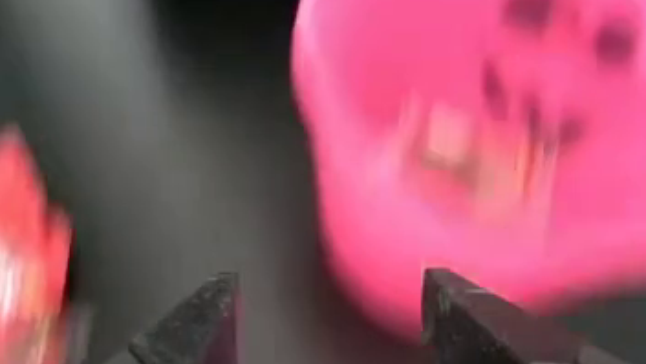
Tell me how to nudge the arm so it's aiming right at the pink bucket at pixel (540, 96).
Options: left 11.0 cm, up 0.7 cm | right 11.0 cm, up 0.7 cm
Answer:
right 11.0 cm, up 0.7 cm
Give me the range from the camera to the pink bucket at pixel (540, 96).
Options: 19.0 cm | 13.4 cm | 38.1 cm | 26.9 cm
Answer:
26.9 cm
